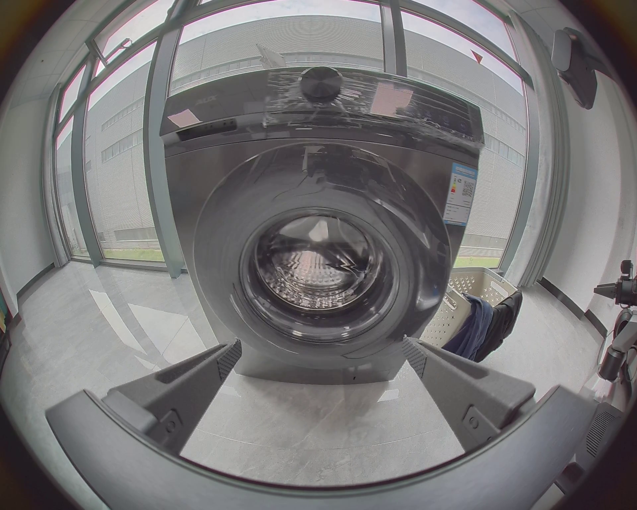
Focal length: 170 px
Next, the distance between the point at 401,115 and the point at 200,343. Answer in m. A rough figure will do. 1.01 metres
Who's farther from the camera here, the point at 420,326 or the point at 232,204? the point at 420,326
Which object, the point at 200,343 or the point at 255,193, has more distance to the camera? the point at 200,343
Guess how far the point at 238,388 is from the lens. Answer in m. A rough figure will do. 0.50 metres
Guess how far the point at 236,205 is from the lens. Answer in m. A rough figure will do. 0.24 metres
